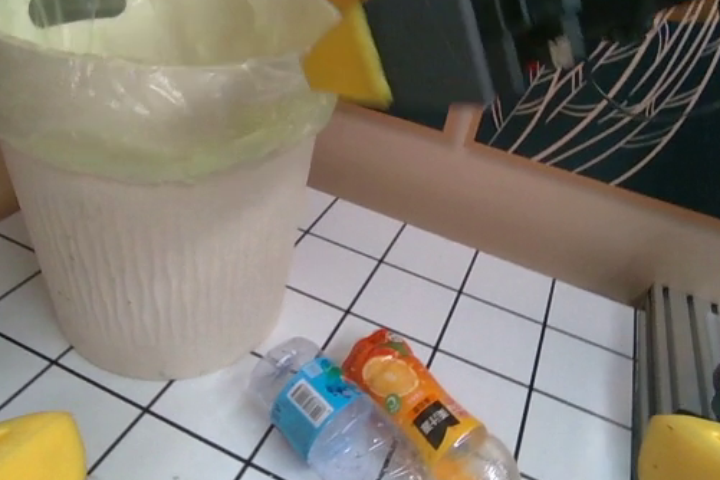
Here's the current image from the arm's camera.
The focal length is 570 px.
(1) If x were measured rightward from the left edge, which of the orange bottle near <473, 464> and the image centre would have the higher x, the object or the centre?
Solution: The object.
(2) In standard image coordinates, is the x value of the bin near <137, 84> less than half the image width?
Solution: Yes.
